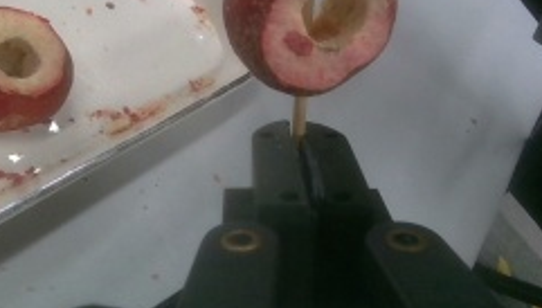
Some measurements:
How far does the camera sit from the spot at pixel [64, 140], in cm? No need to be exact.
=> 13 cm.
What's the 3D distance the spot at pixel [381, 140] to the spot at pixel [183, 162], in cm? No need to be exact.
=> 10 cm.
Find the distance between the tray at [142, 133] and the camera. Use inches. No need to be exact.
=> 5 in.
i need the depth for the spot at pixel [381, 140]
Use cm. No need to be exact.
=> 22 cm.
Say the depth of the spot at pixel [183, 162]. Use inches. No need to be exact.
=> 6 in.
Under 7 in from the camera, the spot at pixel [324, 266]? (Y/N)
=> Y.
